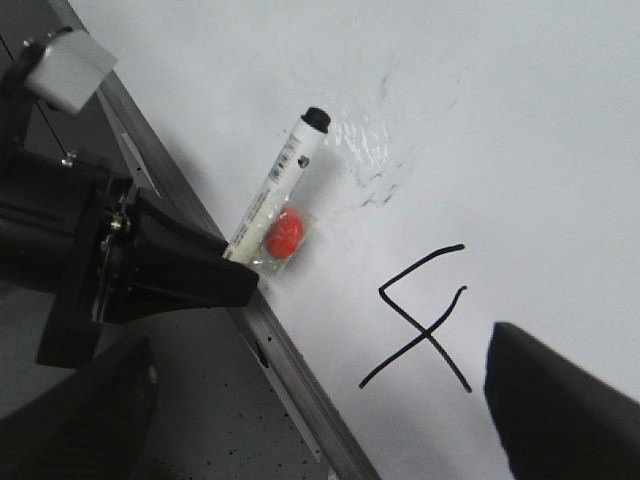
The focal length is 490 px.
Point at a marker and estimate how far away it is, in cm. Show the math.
Position in the image: (310, 132)
Edges: (233, 260), (322, 110)
Apparent span = √((322 − 233)² + (260 − 110)²) = 174 px
Actual span ≈ 9.1 cm
Depth = focal length × actual span / apparent span = 490 × 9.1 / 174 = 25.6 cm
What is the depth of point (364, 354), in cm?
26.7
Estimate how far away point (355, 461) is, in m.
0.261
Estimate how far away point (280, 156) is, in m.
0.254
